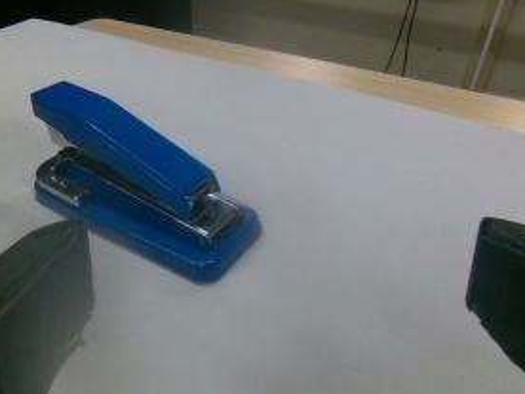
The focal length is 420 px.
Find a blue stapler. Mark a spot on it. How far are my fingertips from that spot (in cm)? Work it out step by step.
Where the fingertips would meet: at (275, 231), depth ~ 11.2 cm
Blue stapler: at (120, 181), depth ~ 21.2 cm
Ahead = object depth - fingertip depth = 21.2 - 11.2 = 10.0 cm
Right of the fingertips ~ -7.1 cm
Down from the fingertips ~ -1.9 cm
Distance = sqrt(ahead**2 + right**2 + down**2) = sqrt(10.0**2 + (-7.1)**2 + (-1.9)**2) = 12.4 cm
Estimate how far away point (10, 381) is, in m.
0.062
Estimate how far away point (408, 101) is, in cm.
36.8
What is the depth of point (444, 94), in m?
0.378
